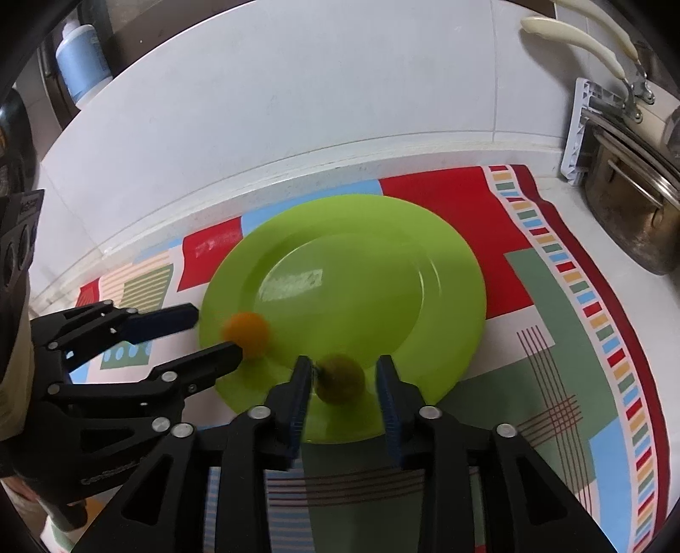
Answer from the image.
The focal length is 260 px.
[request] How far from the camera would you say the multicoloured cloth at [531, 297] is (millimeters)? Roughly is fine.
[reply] Around 164 mm.
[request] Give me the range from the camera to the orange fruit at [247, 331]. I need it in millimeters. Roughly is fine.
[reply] Around 152 mm.
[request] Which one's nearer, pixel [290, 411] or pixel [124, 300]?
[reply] Pixel [290, 411].
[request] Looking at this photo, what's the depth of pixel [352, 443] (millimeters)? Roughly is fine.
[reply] Around 133 mm.
